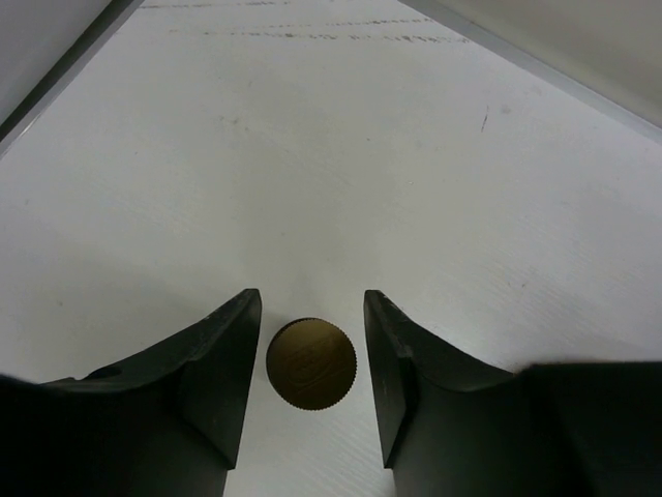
Question: How far does the camera sit from point (293, 89)? Reply in plain English.
Answer: Close to 32.0 cm.

Question: Determine whether point (358, 478) is located at a distance greater than 20 cm from the camera. Answer yes or no.
Answer: yes

Question: How far is point (329, 151) from me, looking through this camera? Reply in plain English.
Answer: I'd say 30.9 cm.

Question: Give me the direct distance from point (50, 318) to point (329, 151). Reply in plain English.
Answer: Around 22.7 cm.

Question: Quick one: depth of point (487, 124)? Reply in plain English.
Answer: About 32.5 cm from the camera.

Question: Could you estimate how far point (50, 318) is from the camera? Reply in plain English.
Answer: Looks like 26.6 cm.

Question: Depth to point (595, 323), please. Reply in plain English.
Answer: The camera is 29.3 cm from point (595, 323).

Question: Taking depth into account, what's the distance between point (293, 89) and point (595, 323)? Reply in plain English.
Answer: Estimated: 29.0 cm.

